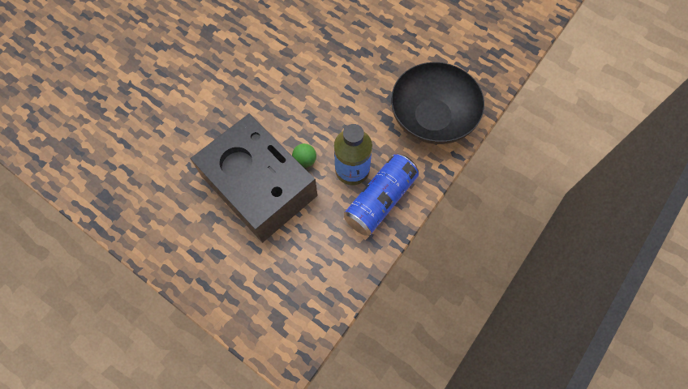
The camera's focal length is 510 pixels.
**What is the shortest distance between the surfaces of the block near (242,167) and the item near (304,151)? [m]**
0.007 m.

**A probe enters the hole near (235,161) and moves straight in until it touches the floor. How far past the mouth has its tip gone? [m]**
0.017 m.

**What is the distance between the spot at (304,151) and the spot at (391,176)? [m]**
0.145 m.

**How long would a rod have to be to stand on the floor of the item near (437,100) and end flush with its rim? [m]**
0.045 m.

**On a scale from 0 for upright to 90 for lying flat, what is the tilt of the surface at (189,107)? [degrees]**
90°.

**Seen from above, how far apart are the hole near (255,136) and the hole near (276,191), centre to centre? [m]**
0.101 m.

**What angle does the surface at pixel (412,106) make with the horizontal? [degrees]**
24°.

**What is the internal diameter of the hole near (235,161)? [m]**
0.050 m.

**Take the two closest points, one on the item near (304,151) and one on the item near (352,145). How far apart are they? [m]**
0.032 m.

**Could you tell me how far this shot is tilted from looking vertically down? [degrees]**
22°.

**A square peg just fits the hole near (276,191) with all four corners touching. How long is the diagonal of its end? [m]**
0.017 m.

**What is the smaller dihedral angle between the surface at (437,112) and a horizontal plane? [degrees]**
0°.

